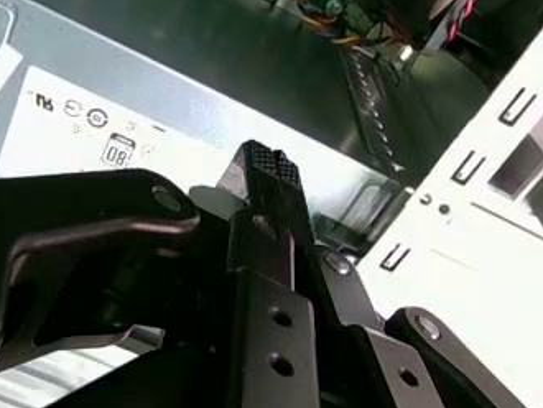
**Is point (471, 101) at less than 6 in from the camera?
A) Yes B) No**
B)

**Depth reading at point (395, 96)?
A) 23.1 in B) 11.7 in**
B)

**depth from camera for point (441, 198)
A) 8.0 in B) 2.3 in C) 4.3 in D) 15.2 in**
A)

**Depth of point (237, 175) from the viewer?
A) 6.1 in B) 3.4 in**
A)

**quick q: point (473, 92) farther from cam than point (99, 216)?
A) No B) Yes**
B)

